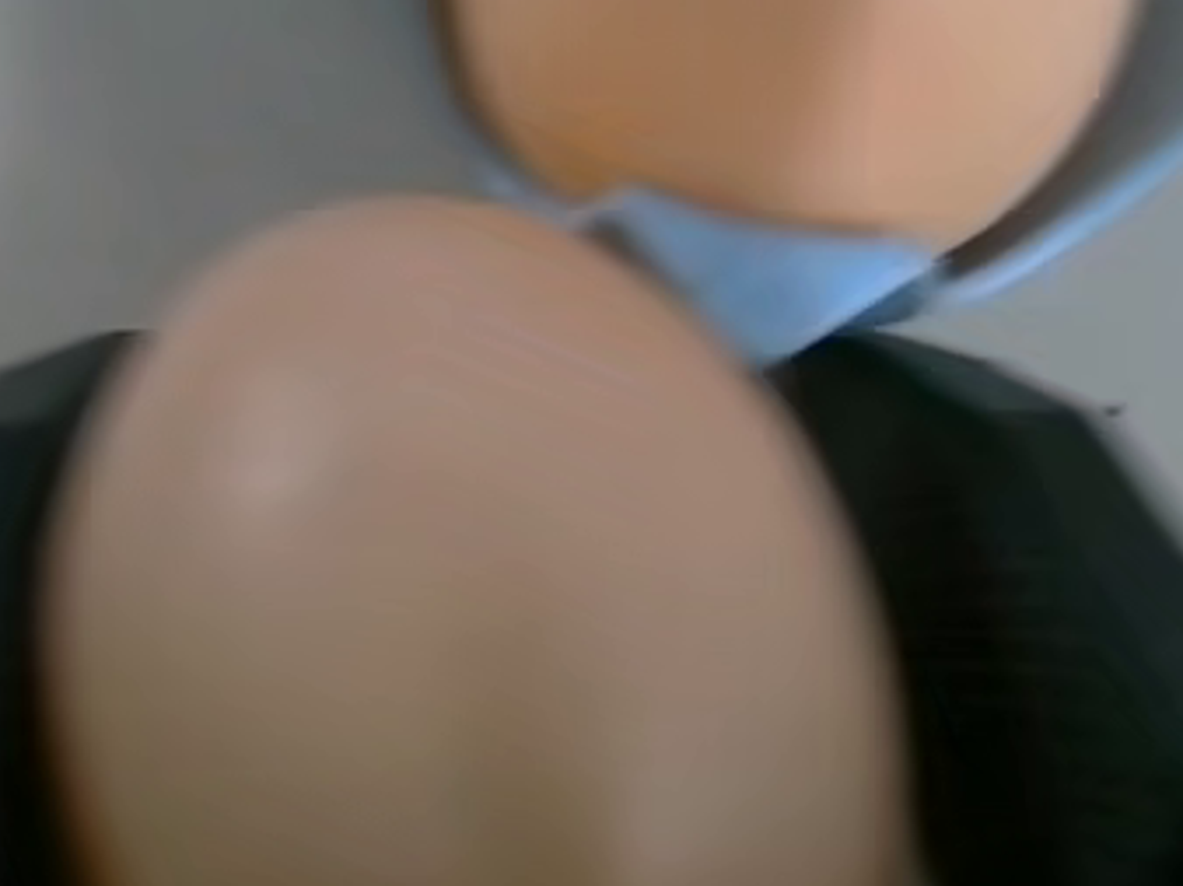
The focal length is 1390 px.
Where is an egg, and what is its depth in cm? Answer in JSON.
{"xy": [470, 677], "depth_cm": 5.9}
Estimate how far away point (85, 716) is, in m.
0.064
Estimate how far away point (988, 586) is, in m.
0.066
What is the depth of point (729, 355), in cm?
7.4
